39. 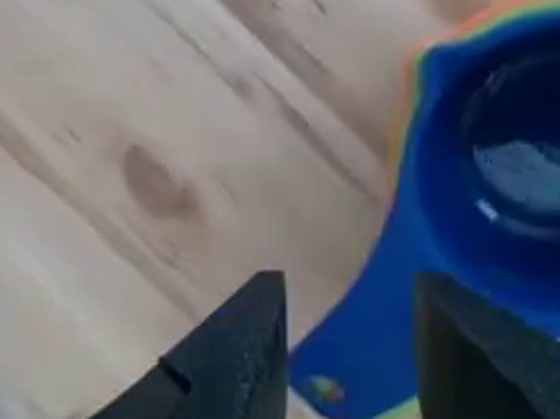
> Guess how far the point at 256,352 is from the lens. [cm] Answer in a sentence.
The distance from the camera to the point at 256,352 comes out to 7.8 cm.
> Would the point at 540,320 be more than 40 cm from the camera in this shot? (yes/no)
no
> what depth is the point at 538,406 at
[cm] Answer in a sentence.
The depth of the point at 538,406 is 6.6 cm.
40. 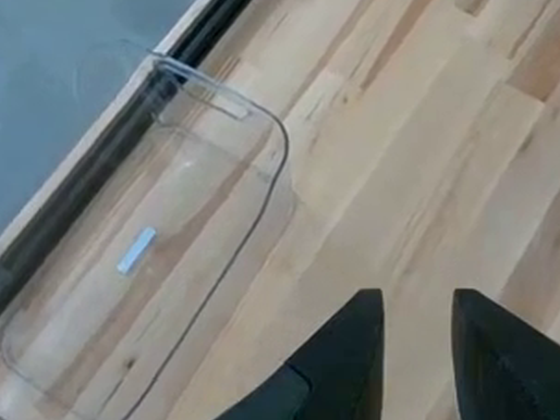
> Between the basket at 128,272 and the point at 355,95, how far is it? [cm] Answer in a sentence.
Between the point at 355,95 and the basket at 128,272, the distance is 23.5 cm.
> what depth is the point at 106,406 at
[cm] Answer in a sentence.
The distance from the camera to the point at 106,406 is 46.2 cm.
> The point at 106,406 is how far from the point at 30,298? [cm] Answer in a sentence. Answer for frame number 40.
Taking depth into account, the point at 30,298 and the point at 106,406 are 10.7 cm apart.
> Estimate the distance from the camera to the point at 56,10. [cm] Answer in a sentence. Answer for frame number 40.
The depth of the point at 56,10 is 174.0 cm.
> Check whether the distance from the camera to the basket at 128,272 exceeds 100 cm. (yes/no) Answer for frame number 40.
no
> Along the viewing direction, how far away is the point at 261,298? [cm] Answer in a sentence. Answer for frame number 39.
The image puts the point at 261,298 at a depth of 9.5 cm.
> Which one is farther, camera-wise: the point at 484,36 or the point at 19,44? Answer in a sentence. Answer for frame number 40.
From the camera's viewpoint, the farther of the point at 484,36 and the point at 19,44 is the point at 19,44.
